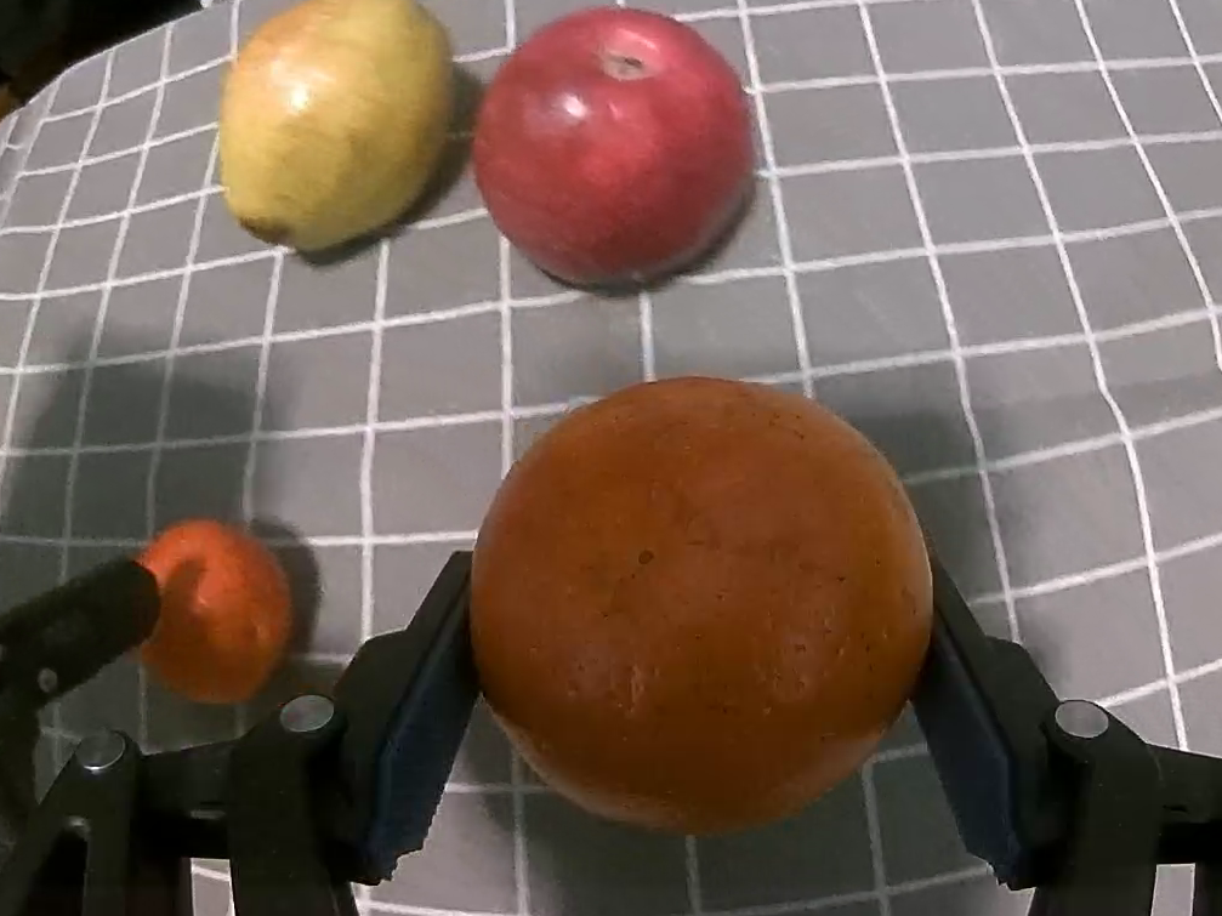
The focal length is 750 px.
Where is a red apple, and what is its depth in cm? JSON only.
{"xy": [613, 130], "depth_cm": 15.7}
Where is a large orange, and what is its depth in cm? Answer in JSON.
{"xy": [700, 612], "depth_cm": 7.9}
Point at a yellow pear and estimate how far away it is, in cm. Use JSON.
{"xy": [336, 102], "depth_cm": 16.9}
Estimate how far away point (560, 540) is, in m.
0.086
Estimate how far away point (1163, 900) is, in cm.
12.5
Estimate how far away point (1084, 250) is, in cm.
19.6
